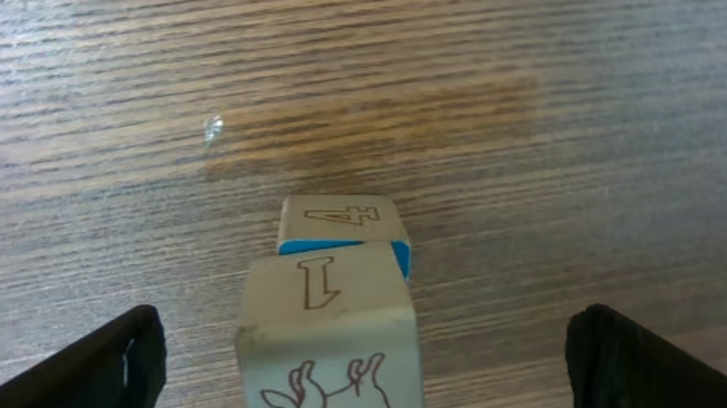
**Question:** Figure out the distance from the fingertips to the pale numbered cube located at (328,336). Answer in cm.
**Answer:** The pale numbered cube located at (328,336) is 1.4 centimeters away.

